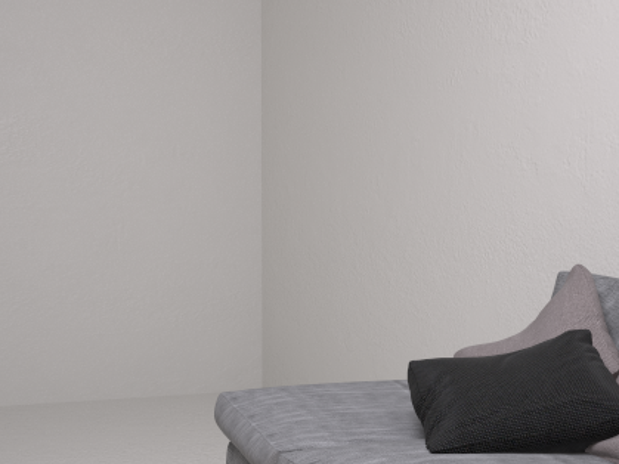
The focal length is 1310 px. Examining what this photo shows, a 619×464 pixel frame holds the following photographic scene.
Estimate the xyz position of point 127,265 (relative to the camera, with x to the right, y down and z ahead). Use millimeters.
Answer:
(-845, 156, 6218)

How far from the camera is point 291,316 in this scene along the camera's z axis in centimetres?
603

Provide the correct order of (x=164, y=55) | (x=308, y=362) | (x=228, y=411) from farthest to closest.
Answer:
(x=164, y=55)
(x=308, y=362)
(x=228, y=411)

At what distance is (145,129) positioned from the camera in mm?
6232

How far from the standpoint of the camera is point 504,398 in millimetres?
2499

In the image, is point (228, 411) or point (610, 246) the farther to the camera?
point (610, 246)

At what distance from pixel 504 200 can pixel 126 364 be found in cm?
268

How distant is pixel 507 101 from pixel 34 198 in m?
2.74

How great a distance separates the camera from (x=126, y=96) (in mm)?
6196

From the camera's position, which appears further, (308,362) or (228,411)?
(308,362)

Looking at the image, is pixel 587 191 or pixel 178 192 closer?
pixel 587 191

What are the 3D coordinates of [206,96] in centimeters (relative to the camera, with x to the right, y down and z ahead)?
(-49, -65, 633)

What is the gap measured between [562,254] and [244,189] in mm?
2840

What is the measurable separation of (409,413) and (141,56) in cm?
370

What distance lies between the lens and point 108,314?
6192mm

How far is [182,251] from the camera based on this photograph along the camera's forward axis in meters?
6.31

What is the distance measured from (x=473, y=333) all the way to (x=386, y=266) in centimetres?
75

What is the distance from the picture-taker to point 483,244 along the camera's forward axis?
4243 mm

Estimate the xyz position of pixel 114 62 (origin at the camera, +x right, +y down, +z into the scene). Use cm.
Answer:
(-90, -78, 617)

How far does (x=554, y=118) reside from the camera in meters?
3.81

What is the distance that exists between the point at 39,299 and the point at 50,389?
0.42 meters

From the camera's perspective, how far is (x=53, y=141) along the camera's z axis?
6.09m

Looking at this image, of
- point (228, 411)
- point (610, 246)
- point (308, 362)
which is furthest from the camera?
point (308, 362)
